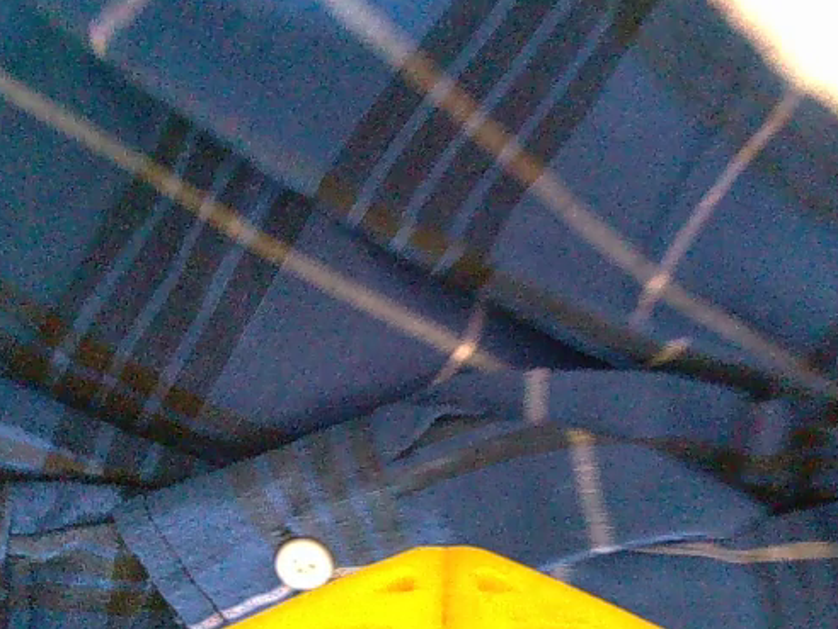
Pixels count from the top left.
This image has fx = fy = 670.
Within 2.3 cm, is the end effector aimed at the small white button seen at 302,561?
nope
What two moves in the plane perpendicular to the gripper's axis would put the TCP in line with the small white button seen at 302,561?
left 3.2 cm, then down 3.6 cm
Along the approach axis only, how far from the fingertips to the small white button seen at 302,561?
around 4.0 cm
